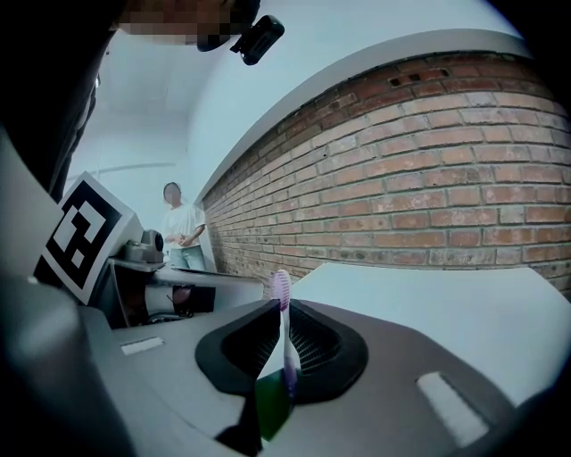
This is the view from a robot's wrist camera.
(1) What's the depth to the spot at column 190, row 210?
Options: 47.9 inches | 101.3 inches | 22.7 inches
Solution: 47.9 inches
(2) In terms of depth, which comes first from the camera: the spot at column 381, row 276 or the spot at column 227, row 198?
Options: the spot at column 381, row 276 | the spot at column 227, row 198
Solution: the spot at column 381, row 276
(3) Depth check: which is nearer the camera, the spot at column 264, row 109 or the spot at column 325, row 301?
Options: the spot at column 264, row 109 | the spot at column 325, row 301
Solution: the spot at column 325, row 301
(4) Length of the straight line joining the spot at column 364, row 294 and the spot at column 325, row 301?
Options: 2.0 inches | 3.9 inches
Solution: 3.9 inches
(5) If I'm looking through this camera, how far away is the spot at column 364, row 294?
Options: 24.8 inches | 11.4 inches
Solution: 11.4 inches
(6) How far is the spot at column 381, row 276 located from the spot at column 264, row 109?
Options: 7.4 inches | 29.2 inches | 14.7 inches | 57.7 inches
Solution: 29.2 inches
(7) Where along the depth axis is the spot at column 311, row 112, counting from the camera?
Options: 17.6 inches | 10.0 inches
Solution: 17.6 inches
